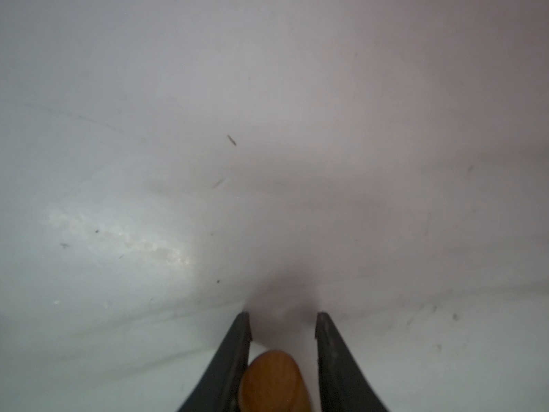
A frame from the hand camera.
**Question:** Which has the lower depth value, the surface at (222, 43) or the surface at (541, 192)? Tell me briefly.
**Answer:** It's the surface at (222, 43).

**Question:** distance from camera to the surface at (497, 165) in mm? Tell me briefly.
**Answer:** 88 millimetres.

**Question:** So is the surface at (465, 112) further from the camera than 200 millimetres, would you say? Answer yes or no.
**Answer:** No

